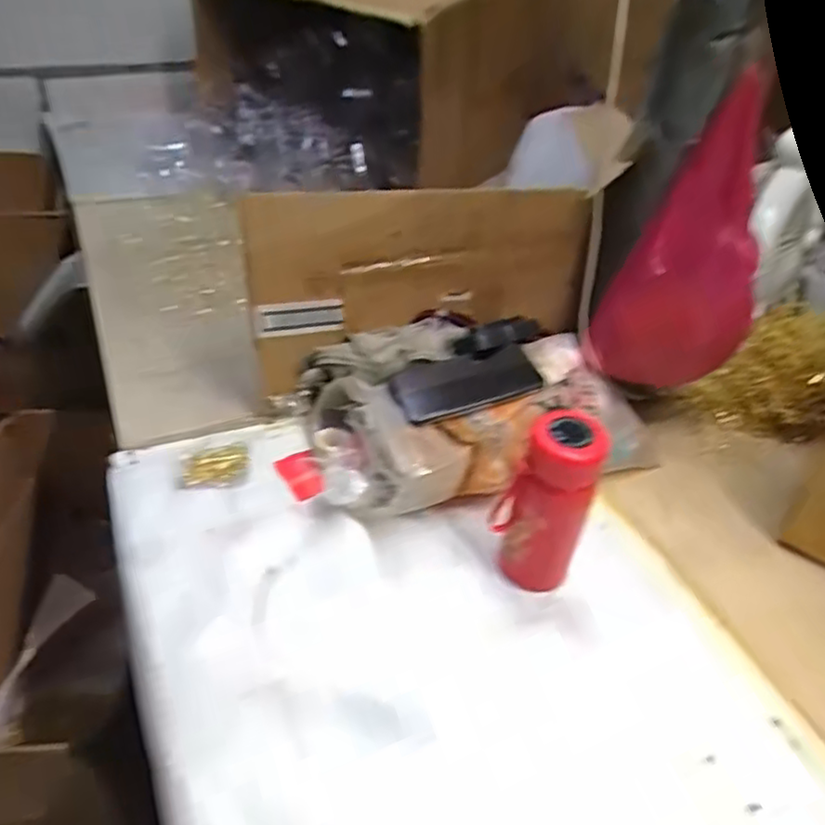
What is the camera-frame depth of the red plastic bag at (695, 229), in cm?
70.5
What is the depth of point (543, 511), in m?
0.587
